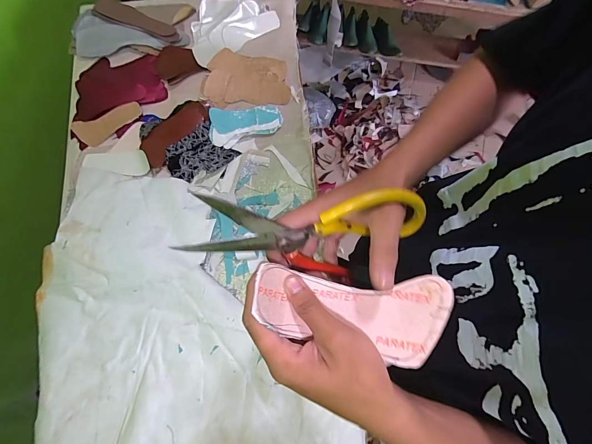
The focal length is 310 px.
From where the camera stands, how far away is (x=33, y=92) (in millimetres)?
1064

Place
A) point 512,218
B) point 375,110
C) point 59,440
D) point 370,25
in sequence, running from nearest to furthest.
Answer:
point 512,218 → point 59,440 → point 370,25 → point 375,110

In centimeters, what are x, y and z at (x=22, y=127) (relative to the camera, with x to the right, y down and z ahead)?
(-94.8, -32.6, 108.8)

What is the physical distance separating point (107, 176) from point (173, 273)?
29.9 centimetres

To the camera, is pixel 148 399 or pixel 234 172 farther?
pixel 234 172

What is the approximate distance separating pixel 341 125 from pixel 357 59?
39.1cm

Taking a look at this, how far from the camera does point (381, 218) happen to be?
247 millimetres

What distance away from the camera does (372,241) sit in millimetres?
240

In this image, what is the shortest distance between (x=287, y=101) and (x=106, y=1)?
0.552 meters

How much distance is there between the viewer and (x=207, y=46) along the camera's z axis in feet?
2.766

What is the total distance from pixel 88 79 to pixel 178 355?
722mm

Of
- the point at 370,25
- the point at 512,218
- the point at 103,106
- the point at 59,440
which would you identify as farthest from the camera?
the point at 370,25

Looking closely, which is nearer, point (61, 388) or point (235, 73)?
point (61, 388)

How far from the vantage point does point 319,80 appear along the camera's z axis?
1.805 metres

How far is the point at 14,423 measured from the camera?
3.489ft

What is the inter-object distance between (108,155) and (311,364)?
71.9 cm

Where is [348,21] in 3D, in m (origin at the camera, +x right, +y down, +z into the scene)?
(0.241, -0.920, 1.443)

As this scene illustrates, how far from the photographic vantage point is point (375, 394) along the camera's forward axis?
0.722 feet

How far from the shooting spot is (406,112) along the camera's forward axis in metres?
1.634

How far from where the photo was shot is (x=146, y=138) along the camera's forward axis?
0.739 meters

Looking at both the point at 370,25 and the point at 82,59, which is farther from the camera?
the point at 370,25

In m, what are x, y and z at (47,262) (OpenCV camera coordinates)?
(-0.539, 0.087, 0.681)

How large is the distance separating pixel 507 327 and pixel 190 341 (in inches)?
22.99
